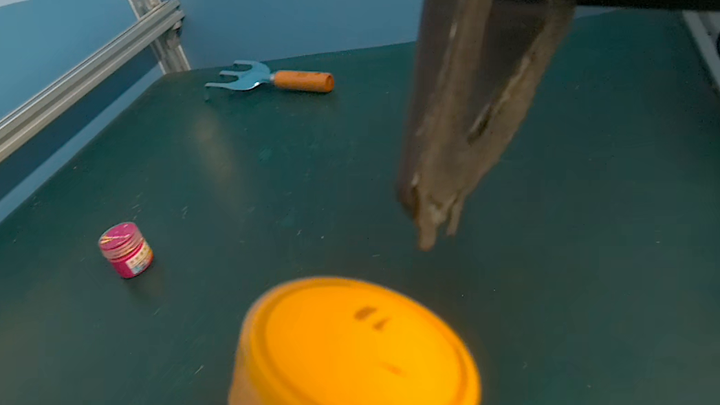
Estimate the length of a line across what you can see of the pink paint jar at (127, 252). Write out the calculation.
Real span ≈ 4.1 cm
Edge pixels: (112, 228), (140, 272)
Span in the image = √((140 − 112)² + (272 − 228)²) = 52 px
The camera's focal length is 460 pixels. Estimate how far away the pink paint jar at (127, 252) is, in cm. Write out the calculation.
Depth = focal length × real span / span in the image = 460 × 4.1 / 52 = 36.3 cm
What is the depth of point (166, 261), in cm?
39.4
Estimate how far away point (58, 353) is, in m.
0.345
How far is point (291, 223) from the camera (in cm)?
39.0
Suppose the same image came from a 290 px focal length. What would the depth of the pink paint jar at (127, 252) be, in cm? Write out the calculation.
Depth = focal length × real span / span in the image = 290 × 4.1 / 52 = 22.9 cm
